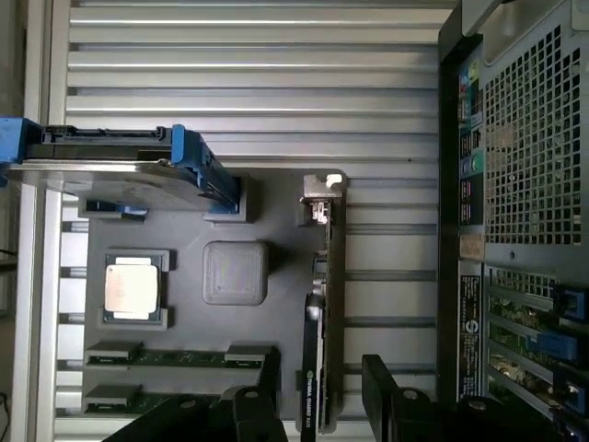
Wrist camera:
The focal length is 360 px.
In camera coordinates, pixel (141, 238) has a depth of 30.7 cm.
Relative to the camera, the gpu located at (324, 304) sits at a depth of 22.9 cm.
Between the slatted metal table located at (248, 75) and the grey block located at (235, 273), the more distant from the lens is the slatted metal table.
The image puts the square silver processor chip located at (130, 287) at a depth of 29.0 cm.
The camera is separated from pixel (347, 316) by 30.9 cm.
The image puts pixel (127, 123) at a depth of 32.0 cm.
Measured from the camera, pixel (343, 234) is 30.9 cm away.
